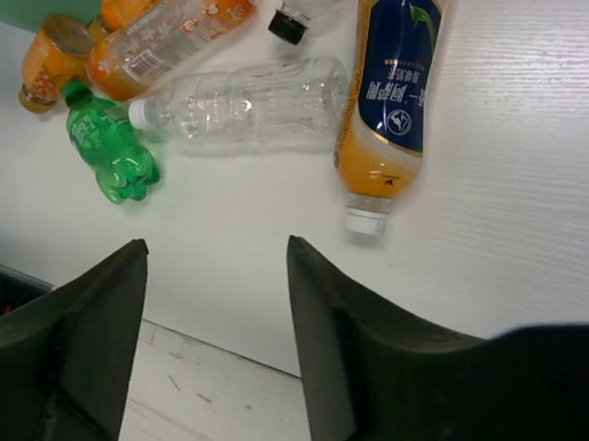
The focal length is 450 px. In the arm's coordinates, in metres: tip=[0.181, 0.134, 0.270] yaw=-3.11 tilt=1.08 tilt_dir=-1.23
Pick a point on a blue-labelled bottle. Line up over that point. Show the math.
Blue-labelled bottle: at (393, 72)
Going straight down, the gripper lands at: (387, 244)
Offset right in the image ≈ 0.026 m
Offset up in the image ≈ 0.115 m
Image right, in the arm's axes = (cos(yaw), sin(yaw)) = (cos(-3.11), sin(-3.11)) = (-1.000, -0.032)
Image up, in the arm's axes = (-sin(yaw), cos(yaw)) = (0.032, -1.000)
Move = offset right × image right + offset up × image up = 0.026 × (-1.000, -0.032) + 0.115 × (0.032, -1.000) = (-0.022, -0.116) m
Target = tip + move = (0.181, 0.134) + (-0.022, -0.116) = (0.159, 0.018) m
Distance to move = √((-0.022)² + (-0.116)²) = 0.118 m
Already lined up (within 0.02 m)? 0.118 ≥ 0.02, so no
